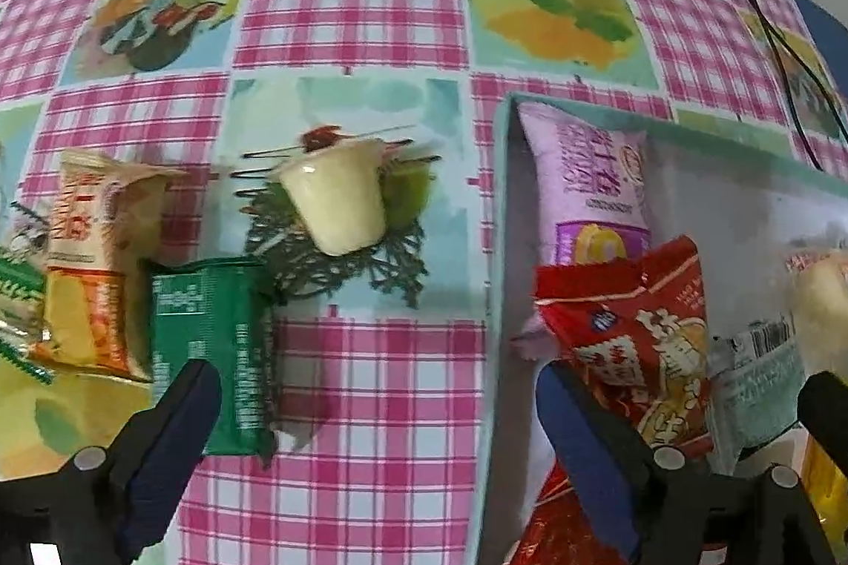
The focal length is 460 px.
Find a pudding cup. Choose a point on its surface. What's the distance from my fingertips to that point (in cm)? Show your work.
Where the fingertips would meet: at (374, 362), depth ≈ 13.1 cm
Pudding cup: at (337, 201), depth ≈ 16.1 cm
Ahead = object depth - fingertip depth = 16.1 - 13.1 = 3.0 cm
Right of the fingertips ≈ -1.3 cm
Down from the fingertips ≈ -5.0 cm
Distance = √(ahead² + right² + down²) = √(3.0² + (-1.3)² + (-5.0)²) = 6.0 cm
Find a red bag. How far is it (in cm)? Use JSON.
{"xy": [637, 334], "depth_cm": 10.9}
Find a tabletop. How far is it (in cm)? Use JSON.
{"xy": [363, 386], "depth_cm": 16.7}
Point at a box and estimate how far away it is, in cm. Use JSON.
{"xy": [500, 208], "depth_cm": 16.0}
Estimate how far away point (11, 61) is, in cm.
22.7
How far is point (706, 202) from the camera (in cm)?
19.0
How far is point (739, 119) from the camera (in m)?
0.21
